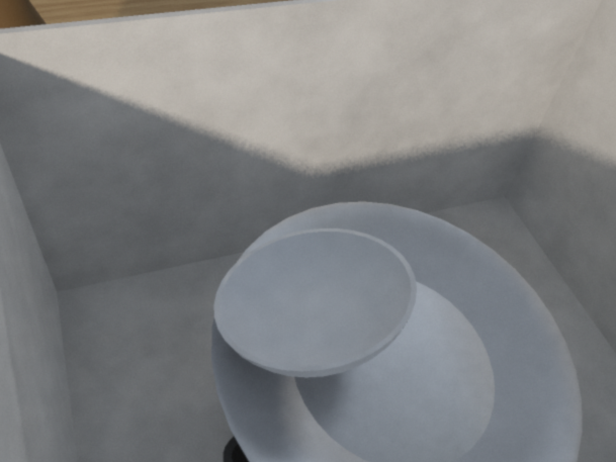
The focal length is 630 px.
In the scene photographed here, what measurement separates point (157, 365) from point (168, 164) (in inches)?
5.55

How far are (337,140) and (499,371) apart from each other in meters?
0.189

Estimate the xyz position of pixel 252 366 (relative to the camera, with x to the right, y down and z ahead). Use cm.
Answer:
(-3.1, 7.6, 35.2)

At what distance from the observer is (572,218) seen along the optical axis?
498mm

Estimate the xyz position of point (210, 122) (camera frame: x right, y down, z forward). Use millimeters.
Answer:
(-61, -68, 394)

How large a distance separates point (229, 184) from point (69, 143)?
4.45 inches

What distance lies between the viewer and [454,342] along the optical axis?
15.91 inches

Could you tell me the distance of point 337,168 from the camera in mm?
468

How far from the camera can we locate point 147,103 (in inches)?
14.44

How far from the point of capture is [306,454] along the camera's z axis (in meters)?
0.331

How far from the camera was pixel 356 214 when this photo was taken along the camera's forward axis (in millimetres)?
433

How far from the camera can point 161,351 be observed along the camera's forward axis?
17.54 inches

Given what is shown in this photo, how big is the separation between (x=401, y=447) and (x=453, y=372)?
0.208 feet

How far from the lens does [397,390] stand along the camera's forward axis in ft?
1.226

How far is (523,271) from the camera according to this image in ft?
1.717

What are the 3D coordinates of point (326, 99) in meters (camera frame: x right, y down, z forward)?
(0.012, -0.086, 0.412)

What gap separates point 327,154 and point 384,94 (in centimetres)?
6.0
